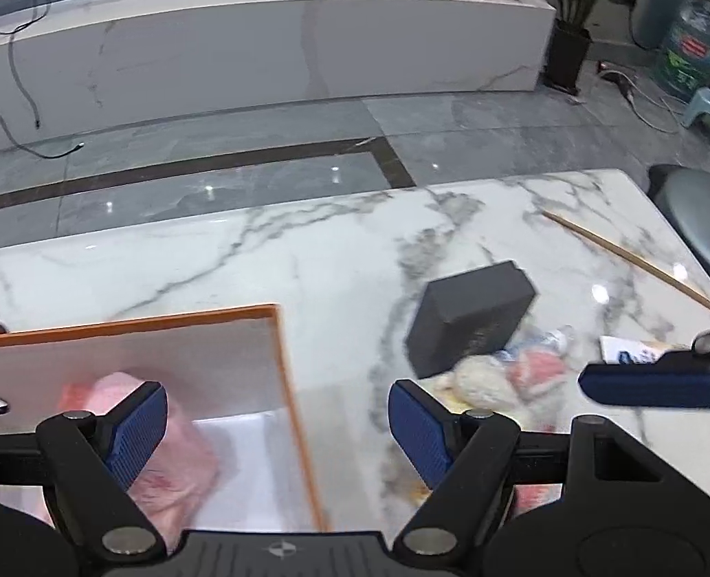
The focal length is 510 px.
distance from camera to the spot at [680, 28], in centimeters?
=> The camera is 158.5 cm from the spot at [680, 28].
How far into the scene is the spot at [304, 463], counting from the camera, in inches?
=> Somewhere near 7.7 in.
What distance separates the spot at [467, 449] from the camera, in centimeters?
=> About 9.1 cm.
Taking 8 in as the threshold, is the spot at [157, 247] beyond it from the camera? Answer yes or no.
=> yes
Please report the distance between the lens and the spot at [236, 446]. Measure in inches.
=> Roughly 12.1 in.
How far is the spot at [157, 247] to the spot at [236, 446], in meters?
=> Roughly 0.192 m.
